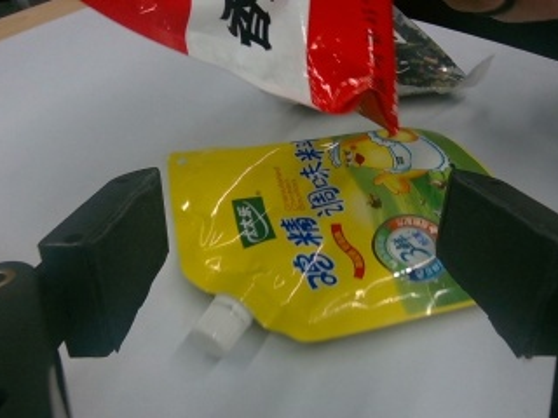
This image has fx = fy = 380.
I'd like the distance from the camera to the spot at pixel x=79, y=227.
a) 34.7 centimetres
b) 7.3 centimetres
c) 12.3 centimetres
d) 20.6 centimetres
b)
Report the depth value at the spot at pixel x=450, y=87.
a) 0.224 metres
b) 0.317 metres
b)
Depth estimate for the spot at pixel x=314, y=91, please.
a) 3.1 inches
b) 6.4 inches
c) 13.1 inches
b)
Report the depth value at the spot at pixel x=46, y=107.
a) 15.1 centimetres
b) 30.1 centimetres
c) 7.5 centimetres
b)
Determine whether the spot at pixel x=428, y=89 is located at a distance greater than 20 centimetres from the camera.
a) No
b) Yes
b)
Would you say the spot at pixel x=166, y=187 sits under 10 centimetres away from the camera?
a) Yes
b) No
b)
